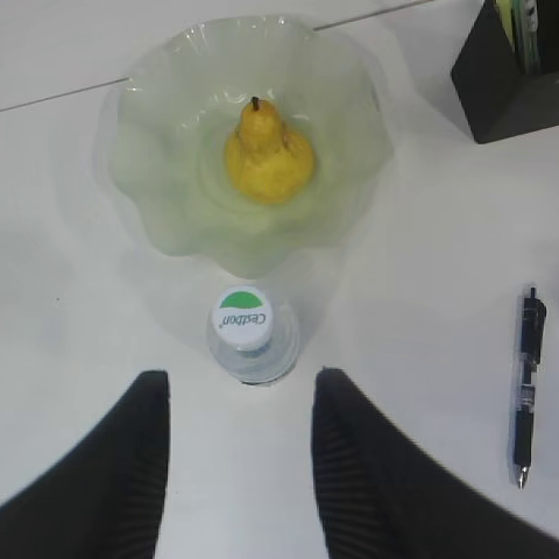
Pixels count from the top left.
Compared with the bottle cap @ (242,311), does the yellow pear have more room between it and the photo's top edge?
No.

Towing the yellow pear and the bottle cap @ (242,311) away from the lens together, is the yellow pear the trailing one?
No.

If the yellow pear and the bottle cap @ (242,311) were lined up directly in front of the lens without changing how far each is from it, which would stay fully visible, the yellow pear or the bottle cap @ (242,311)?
The bottle cap.

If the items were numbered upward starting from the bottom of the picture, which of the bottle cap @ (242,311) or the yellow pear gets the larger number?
The yellow pear.

